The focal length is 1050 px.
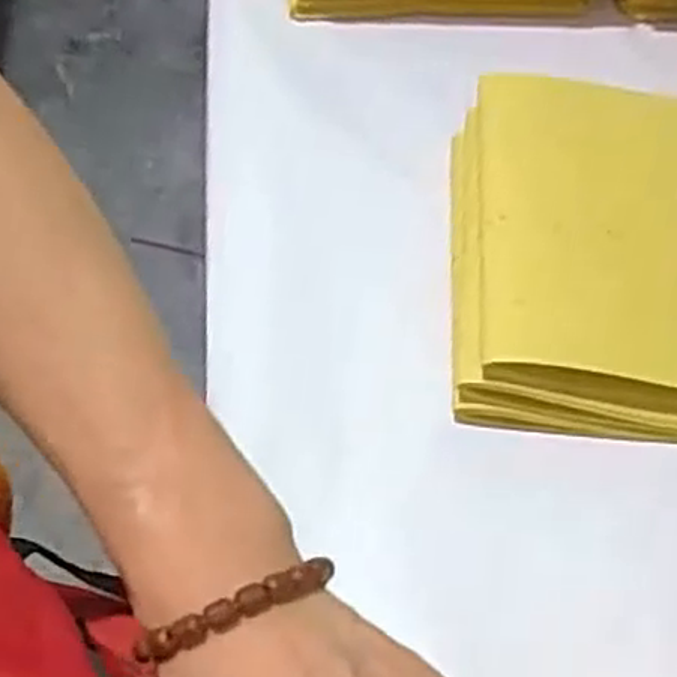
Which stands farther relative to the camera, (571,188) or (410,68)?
(410,68)

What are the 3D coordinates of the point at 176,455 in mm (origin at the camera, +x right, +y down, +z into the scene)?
(-47, 34, 299)

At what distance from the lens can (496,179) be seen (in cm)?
51.1

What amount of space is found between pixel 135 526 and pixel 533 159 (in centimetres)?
29.9

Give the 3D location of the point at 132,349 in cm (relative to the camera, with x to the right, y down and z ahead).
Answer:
(-6.1, 0.4, 31.2)

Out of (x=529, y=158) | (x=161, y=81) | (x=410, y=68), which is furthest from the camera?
(x=161, y=81)

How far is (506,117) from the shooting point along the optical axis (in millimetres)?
531

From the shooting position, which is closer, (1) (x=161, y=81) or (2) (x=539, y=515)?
(2) (x=539, y=515)

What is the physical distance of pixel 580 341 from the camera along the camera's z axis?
0.453 metres

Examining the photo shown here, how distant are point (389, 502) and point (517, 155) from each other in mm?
177

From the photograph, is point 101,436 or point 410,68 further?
point 410,68

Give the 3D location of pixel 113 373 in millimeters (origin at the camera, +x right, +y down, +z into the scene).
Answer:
(-66, 11, 306)

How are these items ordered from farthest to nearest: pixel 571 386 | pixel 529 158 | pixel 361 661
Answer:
pixel 529 158 > pixel 571 386 > pixel 361 661

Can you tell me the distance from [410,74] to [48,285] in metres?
0.329

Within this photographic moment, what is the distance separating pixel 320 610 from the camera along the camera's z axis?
0.293m

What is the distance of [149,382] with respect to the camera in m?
0.308

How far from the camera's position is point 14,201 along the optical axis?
1.035 feet

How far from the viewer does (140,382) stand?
307mm

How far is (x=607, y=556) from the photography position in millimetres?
505

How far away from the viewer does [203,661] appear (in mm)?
276

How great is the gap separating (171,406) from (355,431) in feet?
0.786

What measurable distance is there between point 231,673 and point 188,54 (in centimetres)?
174.9

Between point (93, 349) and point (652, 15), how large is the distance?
17.28 inches
